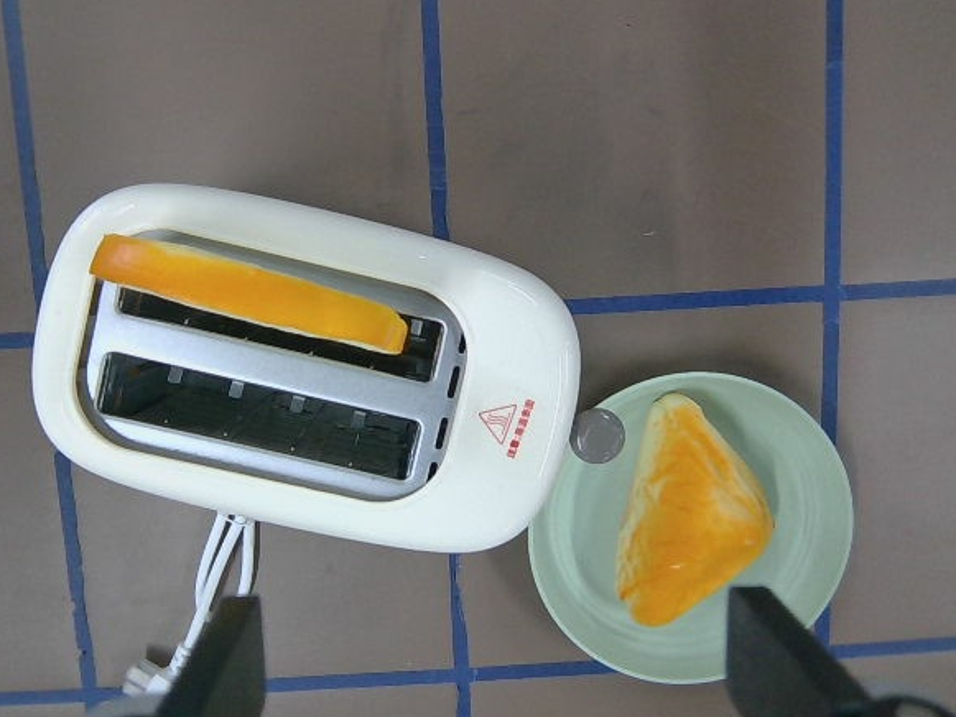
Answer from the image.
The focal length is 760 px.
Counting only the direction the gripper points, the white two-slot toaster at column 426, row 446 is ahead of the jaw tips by 6 inches.
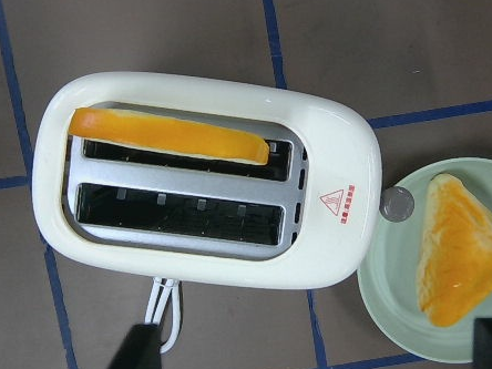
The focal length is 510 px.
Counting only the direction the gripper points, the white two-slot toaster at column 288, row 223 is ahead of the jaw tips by 7 inches.
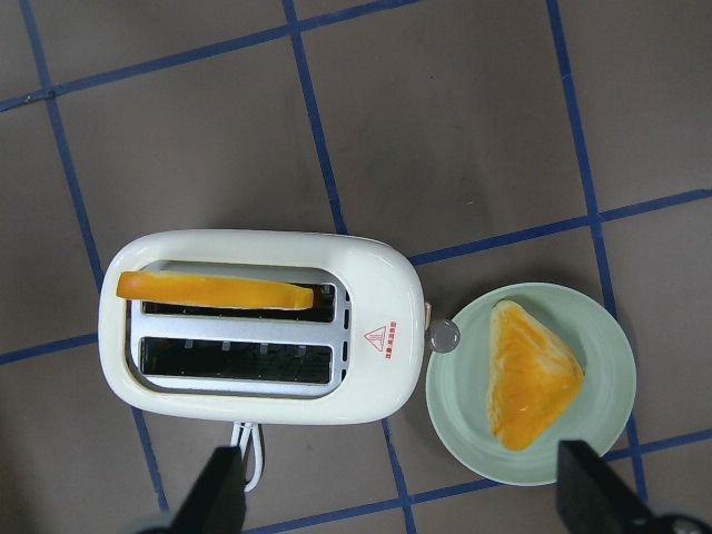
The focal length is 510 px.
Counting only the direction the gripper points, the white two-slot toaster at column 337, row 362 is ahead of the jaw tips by 7 inches.
